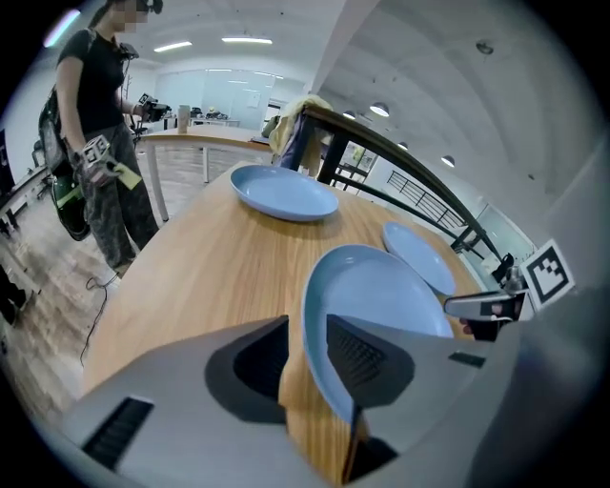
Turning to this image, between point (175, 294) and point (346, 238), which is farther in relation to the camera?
point (346, 238)

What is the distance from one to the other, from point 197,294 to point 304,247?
0.513 ft

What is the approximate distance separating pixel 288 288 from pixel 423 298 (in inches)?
7.41

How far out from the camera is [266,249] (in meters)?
0.20

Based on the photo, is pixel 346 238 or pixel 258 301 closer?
pixel 258 301

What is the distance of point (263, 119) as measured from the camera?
3.23 m

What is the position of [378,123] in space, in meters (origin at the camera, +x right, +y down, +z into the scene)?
(2.860, -4.737, 4.176)

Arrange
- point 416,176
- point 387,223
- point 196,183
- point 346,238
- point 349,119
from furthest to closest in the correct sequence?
point 196,183, point 416,176, point 349,119, point 387,223, point 346,238

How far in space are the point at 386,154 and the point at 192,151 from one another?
378.8 centimetres

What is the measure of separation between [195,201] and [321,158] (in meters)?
0.59

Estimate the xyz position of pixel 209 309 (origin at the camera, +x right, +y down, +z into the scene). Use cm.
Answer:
(-9.2, 6.2, 11.6)

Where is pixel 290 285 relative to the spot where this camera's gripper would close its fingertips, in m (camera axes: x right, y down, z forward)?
(-0.026, -0.005, 0.057)

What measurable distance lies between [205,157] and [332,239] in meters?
2.00

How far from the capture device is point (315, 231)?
10.49 inches

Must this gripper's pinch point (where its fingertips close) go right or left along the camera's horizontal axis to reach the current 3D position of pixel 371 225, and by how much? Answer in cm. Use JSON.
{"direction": "right", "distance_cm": 17.7}

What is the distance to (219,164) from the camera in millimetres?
2128

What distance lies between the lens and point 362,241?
29.7 centimetres

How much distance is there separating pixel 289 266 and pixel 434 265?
0.41 m

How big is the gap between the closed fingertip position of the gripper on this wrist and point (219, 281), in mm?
106

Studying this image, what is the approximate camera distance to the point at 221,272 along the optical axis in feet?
0.49

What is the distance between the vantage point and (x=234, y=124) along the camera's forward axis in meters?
2.88

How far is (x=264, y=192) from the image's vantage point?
298 mm

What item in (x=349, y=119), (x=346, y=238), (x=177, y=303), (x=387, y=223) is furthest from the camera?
(x=349, y=119)

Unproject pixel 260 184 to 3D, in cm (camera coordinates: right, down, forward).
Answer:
(-10.4, -14.3, 31.2)

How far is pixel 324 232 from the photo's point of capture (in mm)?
273

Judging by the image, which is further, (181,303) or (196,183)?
(196,183)
